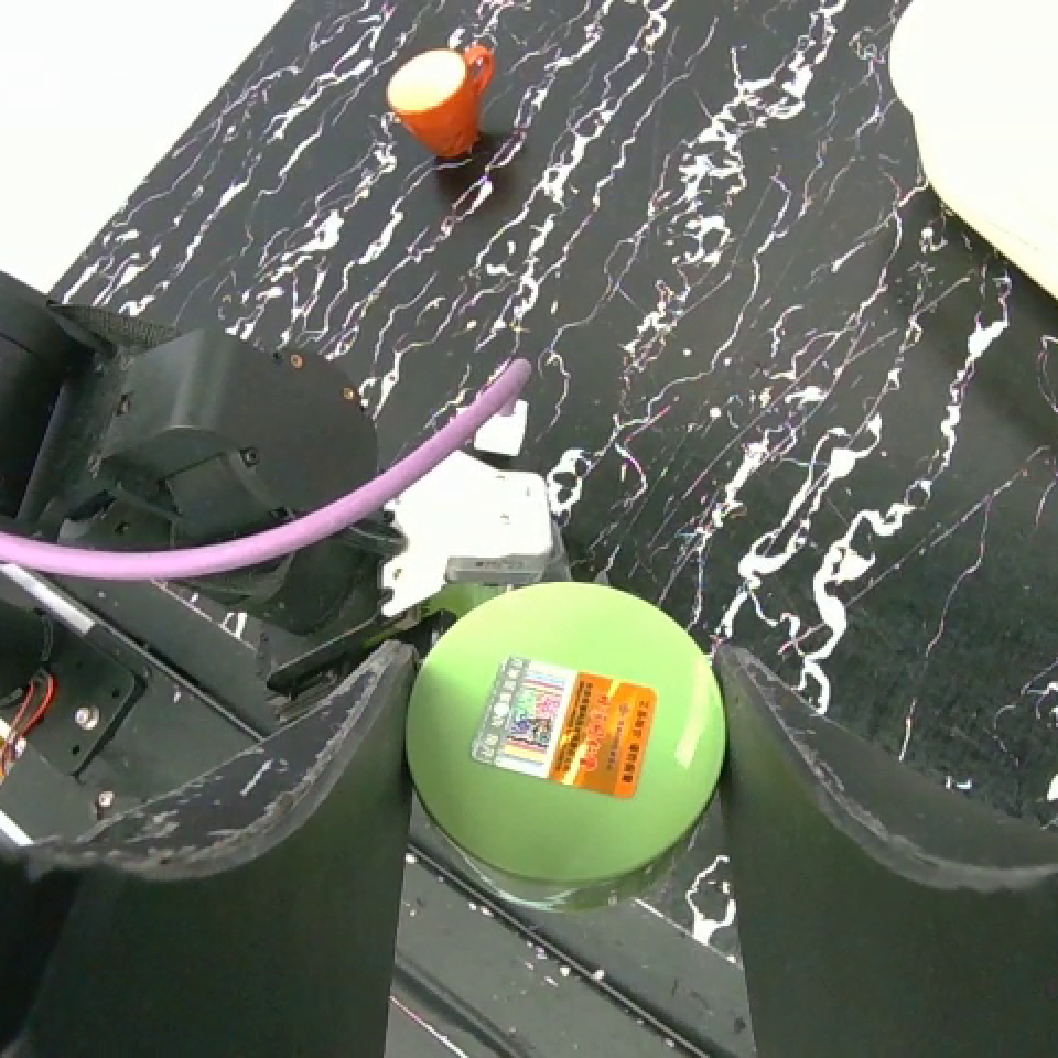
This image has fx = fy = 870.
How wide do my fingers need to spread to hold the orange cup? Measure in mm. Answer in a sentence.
To grasp the orange cup, the gripper must open about 67 millimeters.

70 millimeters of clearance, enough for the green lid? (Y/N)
Y

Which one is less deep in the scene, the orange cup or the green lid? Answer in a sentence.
Looking at the orange cup and the green lid, the camera sits closer to the green lid.

